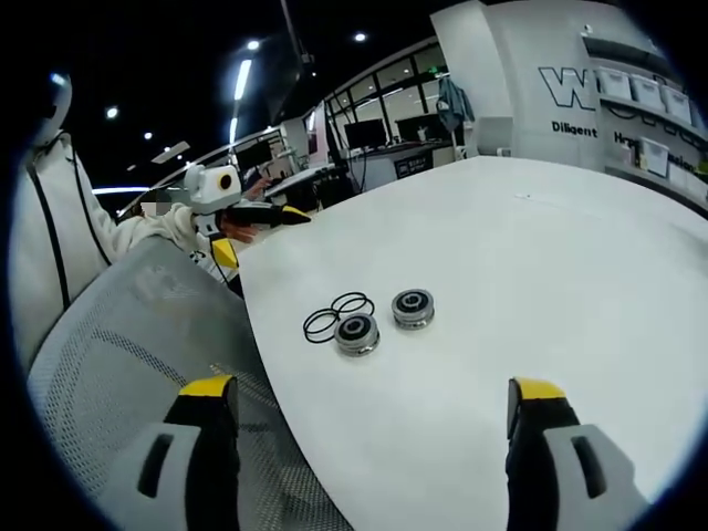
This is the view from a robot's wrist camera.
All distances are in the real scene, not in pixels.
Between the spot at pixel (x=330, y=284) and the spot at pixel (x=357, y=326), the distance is 125 millimetres.
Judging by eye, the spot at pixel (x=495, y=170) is 677 millimetres from the camera.
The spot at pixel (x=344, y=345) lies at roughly 202 millimetres from the camera.
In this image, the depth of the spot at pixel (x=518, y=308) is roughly 197 millimetres.
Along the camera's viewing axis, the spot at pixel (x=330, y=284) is 326 millimetres out.
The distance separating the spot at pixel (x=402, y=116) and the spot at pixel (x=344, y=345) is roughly 4339 millimetres.
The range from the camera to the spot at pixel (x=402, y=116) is 3446 millimetres.
